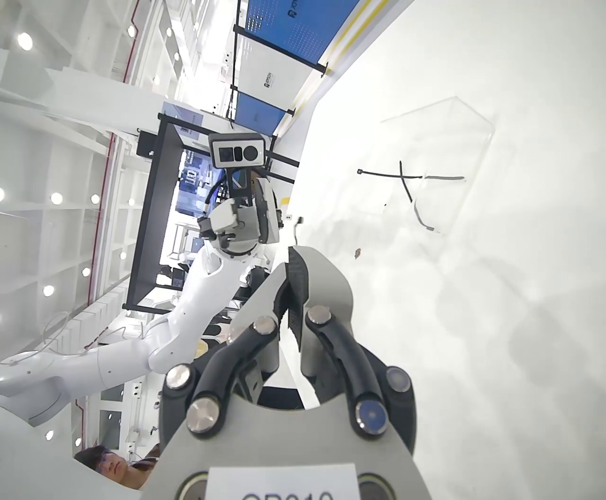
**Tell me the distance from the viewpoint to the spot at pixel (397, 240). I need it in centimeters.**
23.1

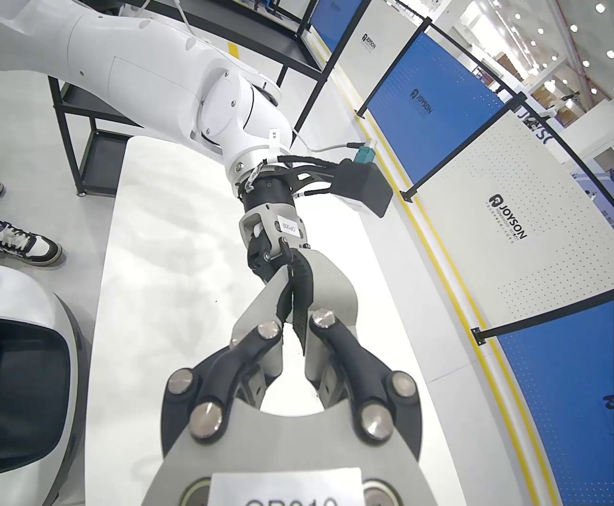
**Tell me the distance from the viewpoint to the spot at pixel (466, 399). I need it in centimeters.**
138.5

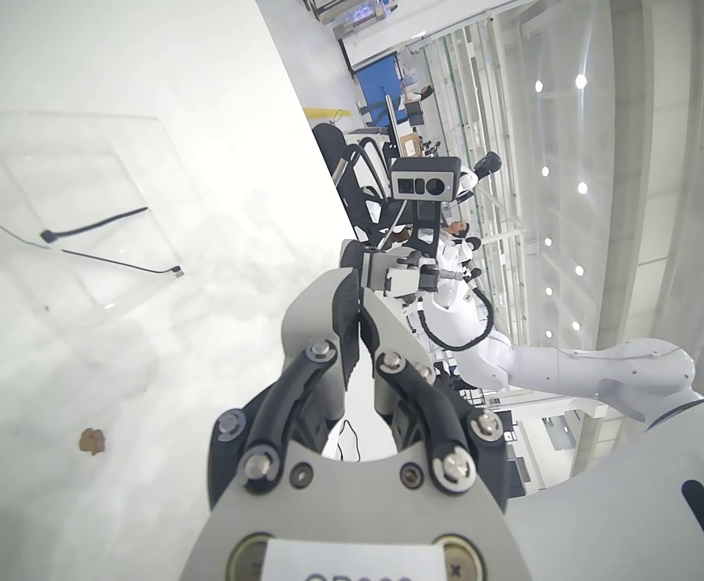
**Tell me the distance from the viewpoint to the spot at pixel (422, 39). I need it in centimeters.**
437.0

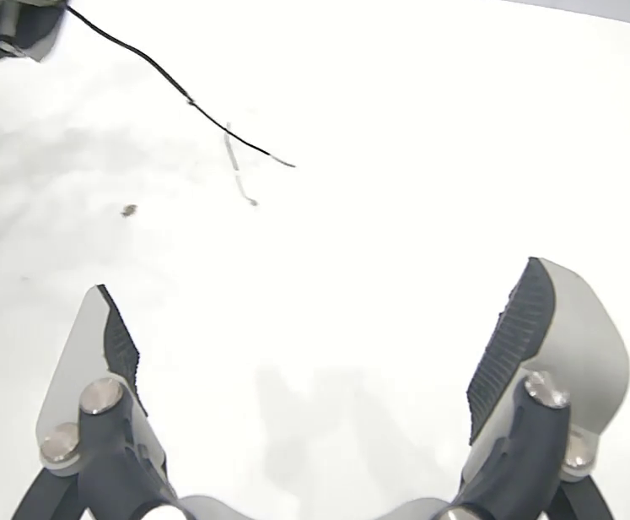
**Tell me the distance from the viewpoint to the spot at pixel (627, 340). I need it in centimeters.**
23.4

